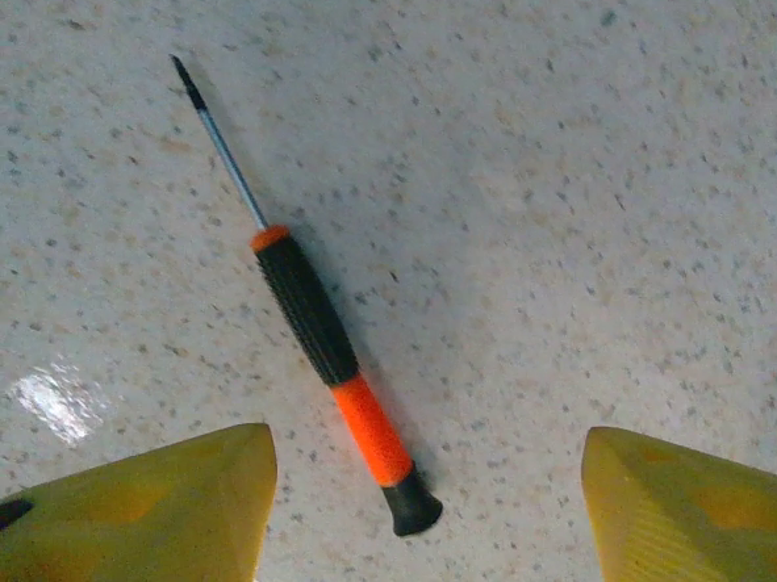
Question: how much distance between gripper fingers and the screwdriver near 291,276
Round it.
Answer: 6 cm

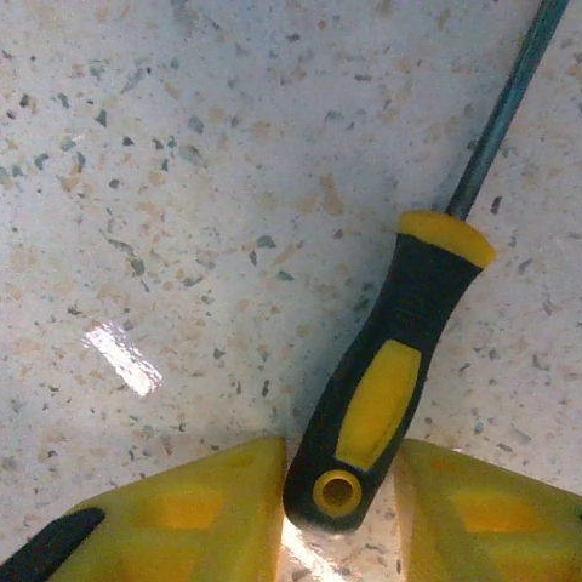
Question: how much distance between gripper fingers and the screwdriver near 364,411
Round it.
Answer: 2 cm

